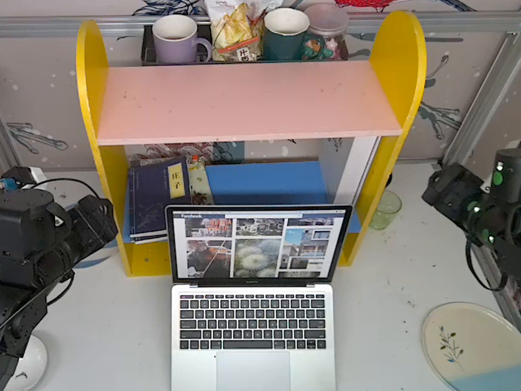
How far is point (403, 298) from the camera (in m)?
0.984
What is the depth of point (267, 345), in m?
0.845
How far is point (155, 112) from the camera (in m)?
0.762
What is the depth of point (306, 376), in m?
0.842
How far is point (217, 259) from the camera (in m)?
0.809
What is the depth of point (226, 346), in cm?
84.2
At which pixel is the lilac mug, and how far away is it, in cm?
(176, 40), 82.4 cm
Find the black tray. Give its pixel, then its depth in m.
(214, 61), 0.886 m
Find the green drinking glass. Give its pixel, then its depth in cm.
(380, 220), 108.2 cm
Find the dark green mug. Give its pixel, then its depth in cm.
(286, 27), 85.9 cm
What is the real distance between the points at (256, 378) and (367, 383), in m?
0.211
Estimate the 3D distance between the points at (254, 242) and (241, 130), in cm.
19.2
